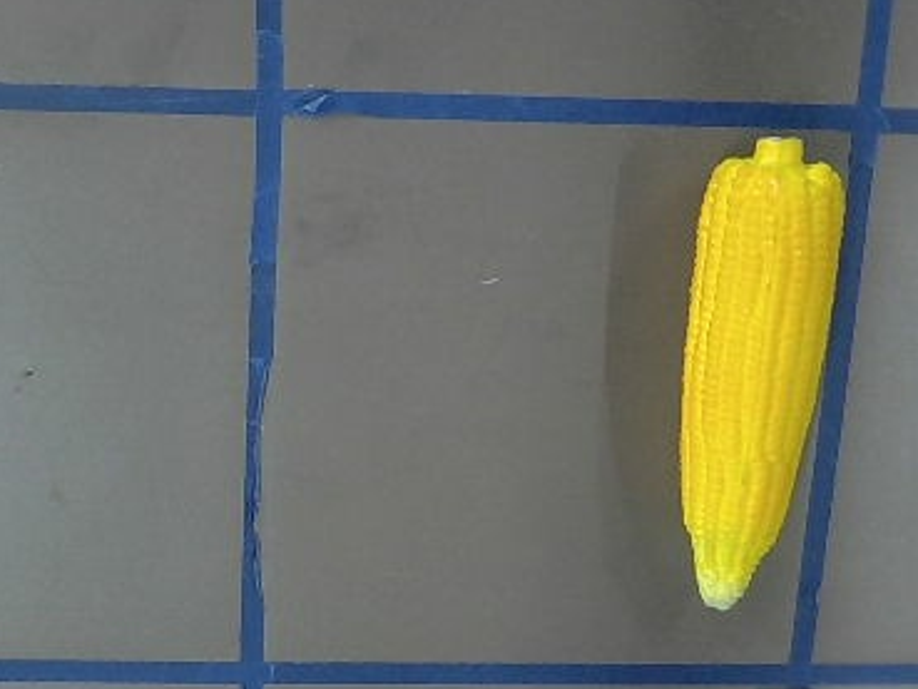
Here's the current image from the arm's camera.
Prompt: Please estimate the real-world length of the corn, taking its longest visible dimension.
Response: Approx. 0.188 meters.

Prompt: What's the z-distance of the corn from the camera?
Response: Approx. 0.415 meters.

